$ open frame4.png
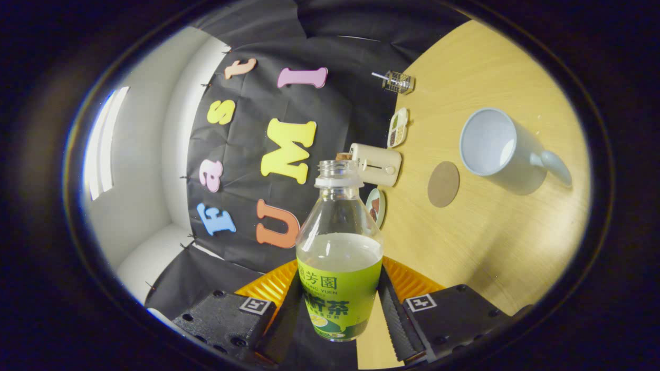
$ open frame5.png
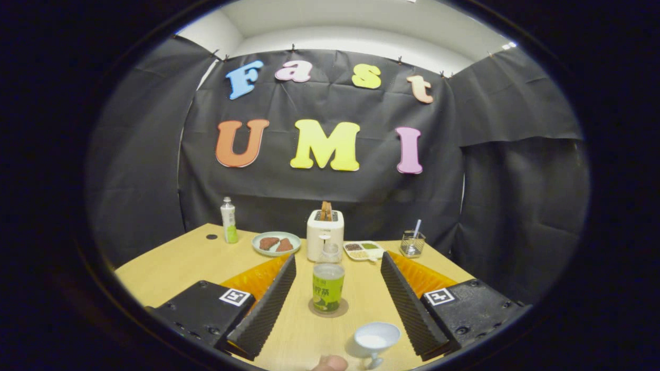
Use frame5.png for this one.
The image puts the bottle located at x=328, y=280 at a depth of 25.6 cm.
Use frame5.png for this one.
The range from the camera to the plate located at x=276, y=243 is 63.2 cm.
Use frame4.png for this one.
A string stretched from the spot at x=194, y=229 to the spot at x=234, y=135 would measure 90.9 cm.
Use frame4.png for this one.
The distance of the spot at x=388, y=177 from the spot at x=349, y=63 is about 72.3 cm.
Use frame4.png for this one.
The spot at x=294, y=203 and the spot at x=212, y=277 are 96.2 cm apart.
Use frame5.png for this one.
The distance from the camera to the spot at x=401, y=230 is 83.4 cm.
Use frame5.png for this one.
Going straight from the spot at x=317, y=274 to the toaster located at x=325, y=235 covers 23.7 cm.
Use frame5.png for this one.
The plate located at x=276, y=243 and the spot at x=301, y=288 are 30.4 cm apart.
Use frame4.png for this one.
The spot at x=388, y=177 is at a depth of 49.4 cm.
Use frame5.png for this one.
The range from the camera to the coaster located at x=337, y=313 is 27.0 cm.
